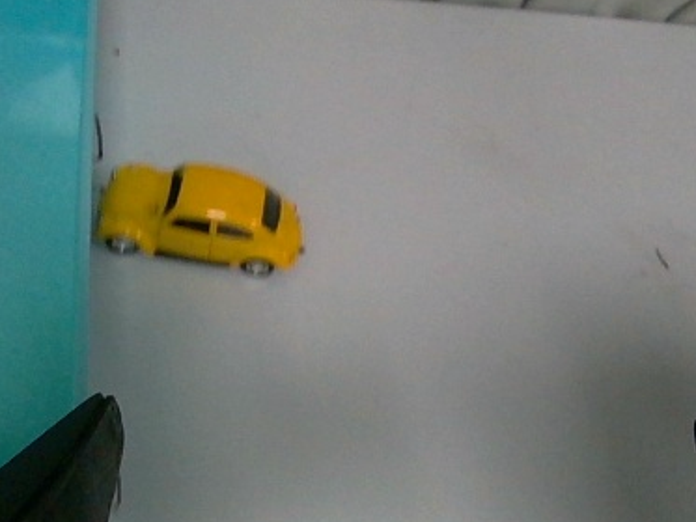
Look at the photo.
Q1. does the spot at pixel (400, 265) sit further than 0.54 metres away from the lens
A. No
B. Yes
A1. A.

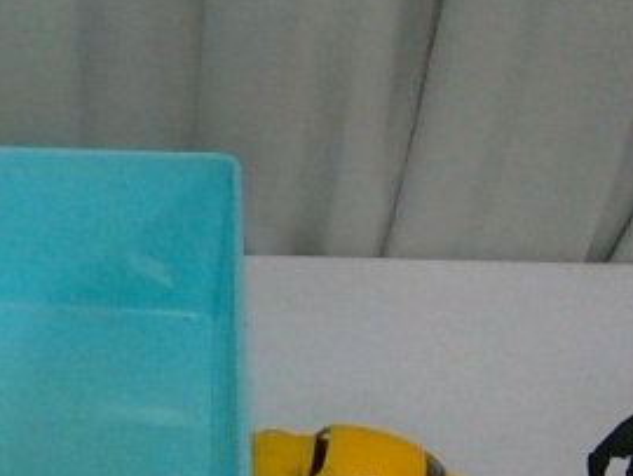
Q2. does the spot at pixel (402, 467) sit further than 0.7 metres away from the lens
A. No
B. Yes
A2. A.

